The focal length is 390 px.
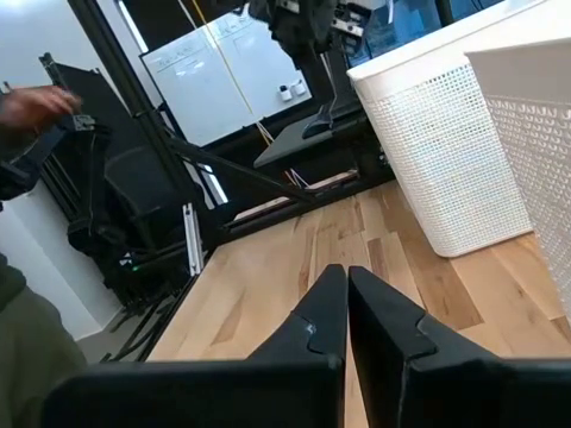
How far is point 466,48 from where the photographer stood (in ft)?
1.07

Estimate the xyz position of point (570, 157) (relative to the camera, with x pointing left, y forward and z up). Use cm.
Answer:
(-11.1, 14.2, 2.2)

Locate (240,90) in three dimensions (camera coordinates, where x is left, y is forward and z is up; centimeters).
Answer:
(43.9, 394.7, 123.8)

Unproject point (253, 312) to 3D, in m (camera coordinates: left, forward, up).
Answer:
(0.041, 0.518, -0.130)

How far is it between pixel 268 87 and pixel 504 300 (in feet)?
12.54

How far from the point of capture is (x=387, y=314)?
74 mm

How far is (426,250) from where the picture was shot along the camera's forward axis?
1.516 feet

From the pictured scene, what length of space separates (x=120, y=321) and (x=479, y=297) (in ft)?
11.35

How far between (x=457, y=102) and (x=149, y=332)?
0.53 m

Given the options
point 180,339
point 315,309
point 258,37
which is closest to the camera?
point 315,309

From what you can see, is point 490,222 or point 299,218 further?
point 299,218

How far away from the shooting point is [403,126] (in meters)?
0.36

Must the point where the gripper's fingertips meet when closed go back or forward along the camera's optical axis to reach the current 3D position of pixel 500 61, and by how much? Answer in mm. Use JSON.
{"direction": "forward", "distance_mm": 53}

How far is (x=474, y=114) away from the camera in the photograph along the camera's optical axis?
0.35 m

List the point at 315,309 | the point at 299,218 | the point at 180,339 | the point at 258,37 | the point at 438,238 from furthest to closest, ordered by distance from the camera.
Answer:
the point at 258,37 > the point at 299,218 > the point at 180,339 > the point at 438,238 > the point at 315,309

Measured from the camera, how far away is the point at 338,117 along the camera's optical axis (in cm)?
70.9

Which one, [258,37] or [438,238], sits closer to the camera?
[438,238]

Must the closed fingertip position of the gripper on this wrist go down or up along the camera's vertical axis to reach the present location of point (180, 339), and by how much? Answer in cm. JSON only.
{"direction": "down", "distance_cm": 15.3}

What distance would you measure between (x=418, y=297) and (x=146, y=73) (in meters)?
4.23

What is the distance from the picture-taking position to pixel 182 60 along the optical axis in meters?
3.91

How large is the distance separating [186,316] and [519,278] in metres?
0.46

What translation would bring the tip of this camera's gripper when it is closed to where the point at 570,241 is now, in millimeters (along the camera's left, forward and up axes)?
(-119, 68, 6)

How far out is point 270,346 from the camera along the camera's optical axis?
0.06 meters

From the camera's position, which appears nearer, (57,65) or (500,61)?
(500,61)

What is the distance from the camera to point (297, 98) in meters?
3.91

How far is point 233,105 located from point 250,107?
17.1 centimetres

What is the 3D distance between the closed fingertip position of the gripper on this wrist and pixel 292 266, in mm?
491
